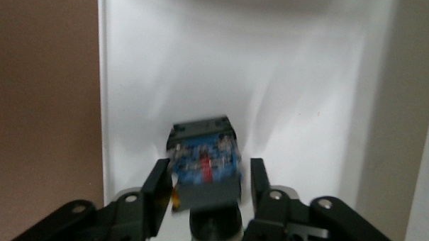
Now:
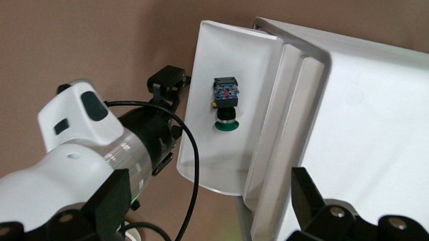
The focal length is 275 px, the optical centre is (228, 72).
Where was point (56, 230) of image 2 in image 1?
on the gripper
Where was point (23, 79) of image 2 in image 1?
out of view
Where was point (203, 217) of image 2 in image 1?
out of view
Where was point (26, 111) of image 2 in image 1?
out of view
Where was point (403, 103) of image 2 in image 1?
out of view
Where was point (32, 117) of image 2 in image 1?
out of view
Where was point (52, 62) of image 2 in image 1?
out of view
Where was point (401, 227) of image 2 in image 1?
on the gripper
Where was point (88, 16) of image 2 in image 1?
out of view
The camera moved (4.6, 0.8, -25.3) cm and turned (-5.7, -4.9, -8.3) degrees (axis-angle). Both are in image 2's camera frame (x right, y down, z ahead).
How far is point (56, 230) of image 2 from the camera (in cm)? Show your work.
In image 1: it moves with the camera, so can't triangulate
Depth by eye: about 9.6 cm
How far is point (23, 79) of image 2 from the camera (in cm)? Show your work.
In image 1: out of view, so can't triangulate
Depth by eye: about 46.7 cm
